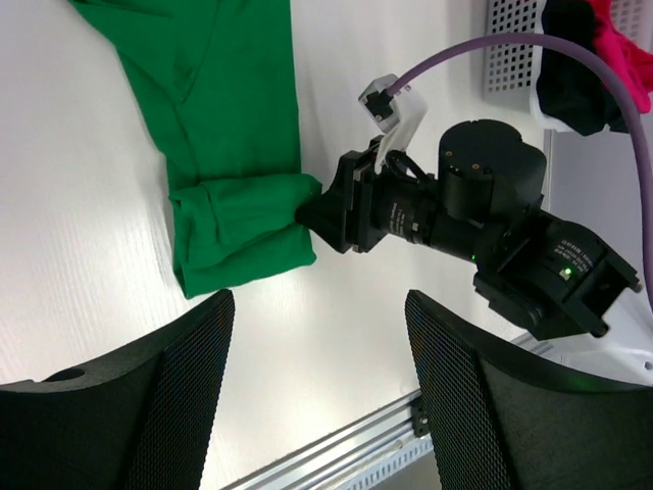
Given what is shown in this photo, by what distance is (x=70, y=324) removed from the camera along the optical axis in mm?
371

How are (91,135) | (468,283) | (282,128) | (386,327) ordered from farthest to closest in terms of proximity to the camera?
(468,283), (386,327), (282,128), (91,135)

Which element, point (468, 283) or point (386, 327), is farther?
point (468, 283)

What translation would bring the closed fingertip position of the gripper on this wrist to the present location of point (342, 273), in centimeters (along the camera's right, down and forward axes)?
(2.2, 1.4, 36.0)

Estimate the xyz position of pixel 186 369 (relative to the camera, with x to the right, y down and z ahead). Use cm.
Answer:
(-3.3, 2.9, 9.5)

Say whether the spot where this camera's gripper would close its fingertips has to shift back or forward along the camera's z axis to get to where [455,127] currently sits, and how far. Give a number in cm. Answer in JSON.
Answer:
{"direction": "forward", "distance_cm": 14.0}

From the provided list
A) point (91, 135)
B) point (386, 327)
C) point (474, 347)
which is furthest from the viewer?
point (386, 327)

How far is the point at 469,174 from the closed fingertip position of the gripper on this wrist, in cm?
16.4

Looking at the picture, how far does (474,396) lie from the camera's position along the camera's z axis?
8.3 cm

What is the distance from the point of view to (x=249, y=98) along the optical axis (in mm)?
392

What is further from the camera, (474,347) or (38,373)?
(38,373)

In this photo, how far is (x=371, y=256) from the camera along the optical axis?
0.528 metres

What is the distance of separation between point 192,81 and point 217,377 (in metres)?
0.317

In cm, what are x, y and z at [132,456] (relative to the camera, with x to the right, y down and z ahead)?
(-3.4, 3.6, 6.9)

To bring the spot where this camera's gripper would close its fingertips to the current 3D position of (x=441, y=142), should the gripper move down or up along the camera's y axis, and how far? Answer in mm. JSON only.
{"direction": "up", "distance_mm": 93}

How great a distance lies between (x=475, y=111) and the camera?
22.25 inches

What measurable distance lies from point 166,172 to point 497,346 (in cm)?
36.5

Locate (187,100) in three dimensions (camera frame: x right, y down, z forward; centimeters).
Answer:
(-12.9, -13.4, 36.5)

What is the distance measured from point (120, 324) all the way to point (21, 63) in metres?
0.238

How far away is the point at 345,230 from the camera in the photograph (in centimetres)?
38.7

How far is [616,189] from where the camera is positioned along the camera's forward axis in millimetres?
667

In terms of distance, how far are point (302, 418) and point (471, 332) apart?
0.480m

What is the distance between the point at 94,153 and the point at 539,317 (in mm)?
387

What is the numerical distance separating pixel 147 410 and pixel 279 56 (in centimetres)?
39.5

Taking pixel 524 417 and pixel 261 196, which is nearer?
pixel 524 417

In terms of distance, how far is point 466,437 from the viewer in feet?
0.288

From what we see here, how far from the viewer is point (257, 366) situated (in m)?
0.478
